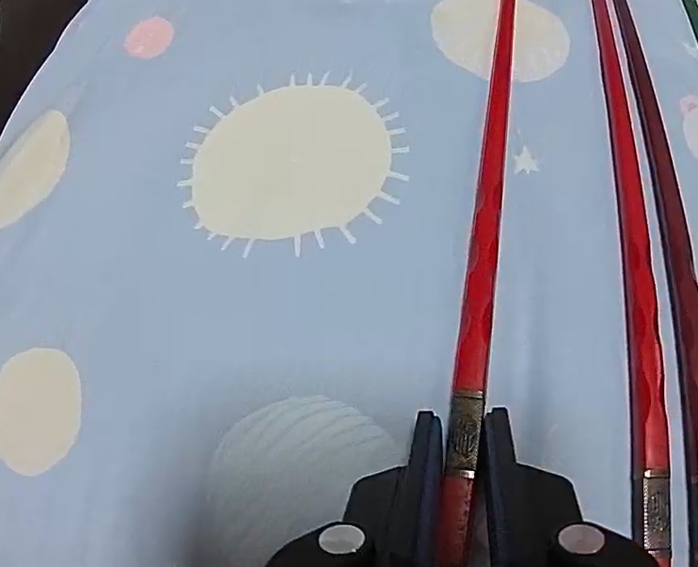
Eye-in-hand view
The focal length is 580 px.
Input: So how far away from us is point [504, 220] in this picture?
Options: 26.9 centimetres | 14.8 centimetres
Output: 14.8 centimetres
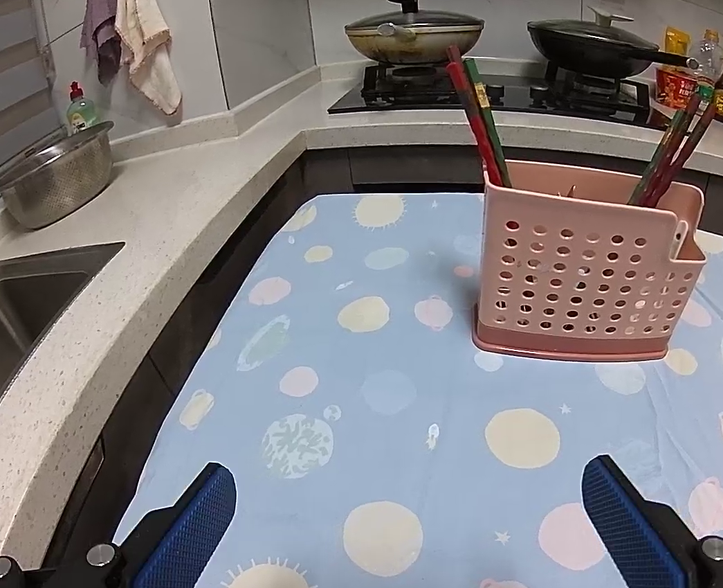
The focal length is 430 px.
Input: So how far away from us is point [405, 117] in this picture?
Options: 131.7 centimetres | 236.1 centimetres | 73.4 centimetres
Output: 73.4 centimetres
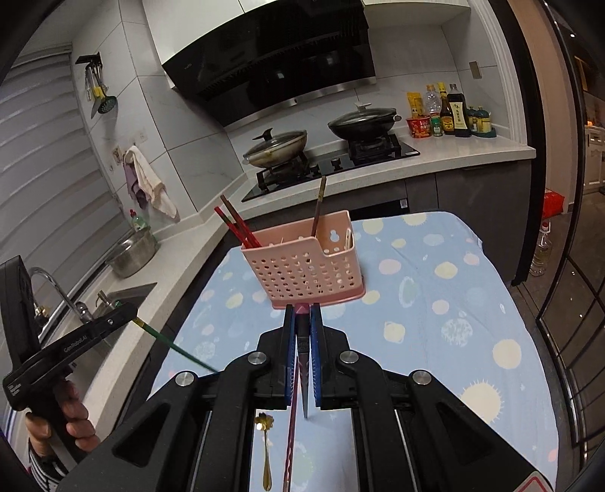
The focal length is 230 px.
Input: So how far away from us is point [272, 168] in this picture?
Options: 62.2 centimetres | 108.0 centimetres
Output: 108.0 centimetres
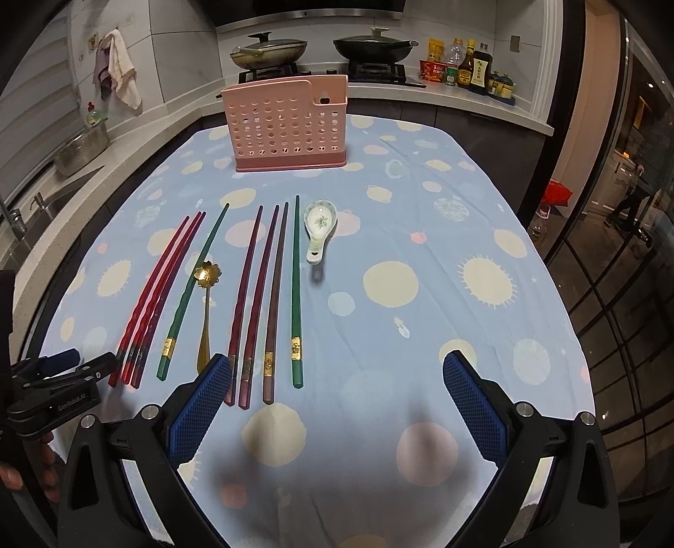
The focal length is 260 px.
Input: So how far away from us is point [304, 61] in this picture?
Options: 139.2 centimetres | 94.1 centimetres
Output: 94.1 centimetres
